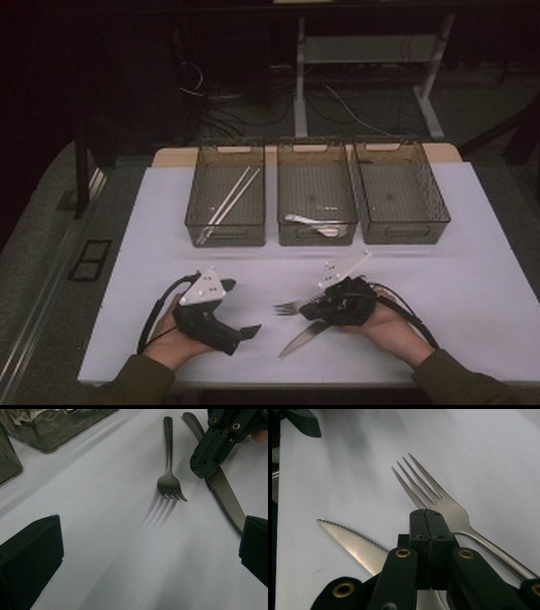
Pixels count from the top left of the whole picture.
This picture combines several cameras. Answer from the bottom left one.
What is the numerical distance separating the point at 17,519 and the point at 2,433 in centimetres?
7.4

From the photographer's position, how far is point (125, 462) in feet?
0.676

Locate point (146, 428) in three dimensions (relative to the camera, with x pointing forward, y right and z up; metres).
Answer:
(0.255, 0.018, 0.114)

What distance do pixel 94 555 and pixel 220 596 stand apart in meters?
0.094

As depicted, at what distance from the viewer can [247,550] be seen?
78 millimetres

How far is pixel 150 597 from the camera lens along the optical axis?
4.76 inches

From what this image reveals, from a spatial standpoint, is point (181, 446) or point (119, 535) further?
point (181, 446)

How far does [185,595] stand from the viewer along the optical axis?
0.123 metres

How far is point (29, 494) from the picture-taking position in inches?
6.62

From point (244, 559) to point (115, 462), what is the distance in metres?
0.162

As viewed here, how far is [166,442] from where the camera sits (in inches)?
9.30

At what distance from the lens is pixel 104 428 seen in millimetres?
247

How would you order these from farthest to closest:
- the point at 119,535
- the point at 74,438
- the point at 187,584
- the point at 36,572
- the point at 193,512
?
the point at 74,438 > the point at 193,512 > the point at 119,535 > the point at 187,584 > the point at 36,572

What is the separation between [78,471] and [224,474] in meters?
0.161

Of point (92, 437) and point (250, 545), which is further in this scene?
point (92, 437)

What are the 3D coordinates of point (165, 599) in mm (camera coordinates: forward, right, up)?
(121, 21, -60)

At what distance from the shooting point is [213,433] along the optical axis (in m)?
0.158
